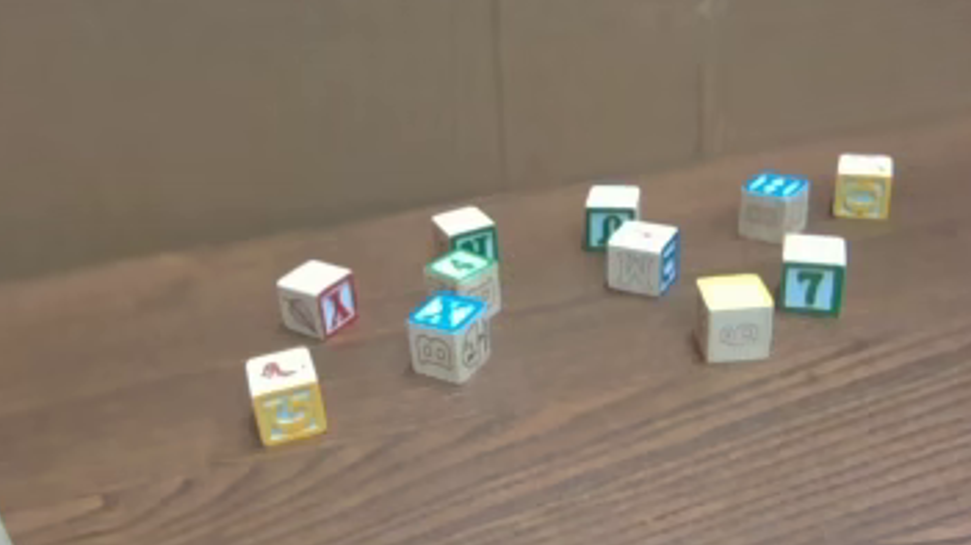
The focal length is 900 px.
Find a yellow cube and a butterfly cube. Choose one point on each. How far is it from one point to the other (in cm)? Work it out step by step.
Yellow cube: at (864, 170), depth: about 54.4 cm
Butterfly cube: at (446, 322), depth: about 43.5 cm
Difference in the image plane: about 27.1 cm
Depth difference = 54.4 - 43.5 = 10.9 cm
Total distance = sqrt(difference in the image plane^2 + depth difference^2) = sqrt(27.1^2 + 10.9^2) = 29.2 cm
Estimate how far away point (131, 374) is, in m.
0.48
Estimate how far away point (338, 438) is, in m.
0.41
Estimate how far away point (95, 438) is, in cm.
43.4
